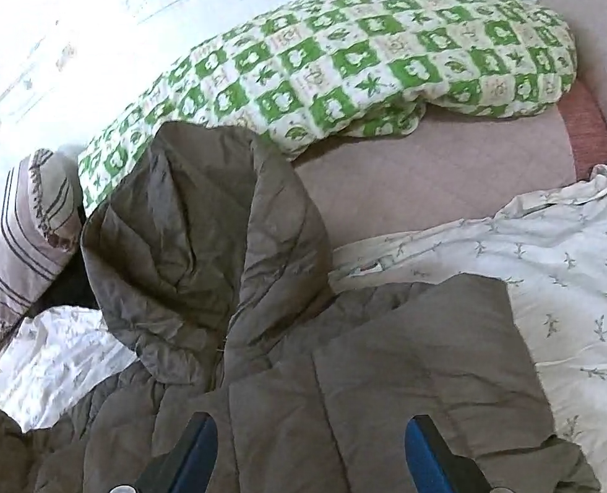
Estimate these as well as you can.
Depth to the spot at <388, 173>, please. 0.468 m
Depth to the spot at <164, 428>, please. 0.289 m
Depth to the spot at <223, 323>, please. 0.426 m
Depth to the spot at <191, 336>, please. 0.391 m
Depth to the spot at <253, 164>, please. 0.375 m
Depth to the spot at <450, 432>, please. 0.179 m
